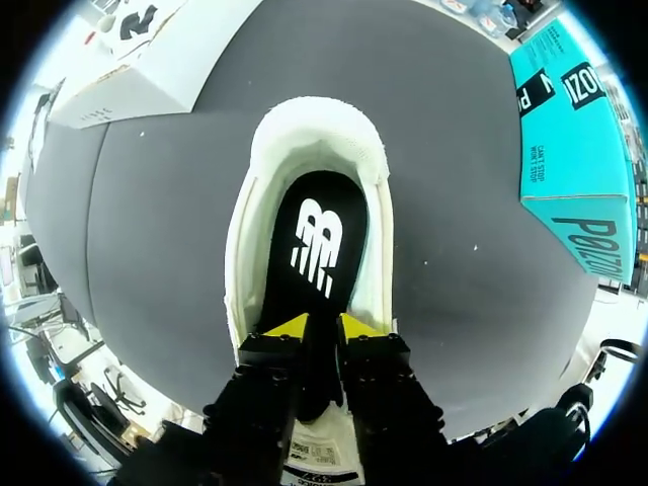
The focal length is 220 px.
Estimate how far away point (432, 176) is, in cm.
17.1
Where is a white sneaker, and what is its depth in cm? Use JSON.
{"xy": [305, 247], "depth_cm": 12.4}
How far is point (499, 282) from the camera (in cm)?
18.1
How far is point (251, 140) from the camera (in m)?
0.167
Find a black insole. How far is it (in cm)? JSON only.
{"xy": [320, 225], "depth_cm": 12.2}
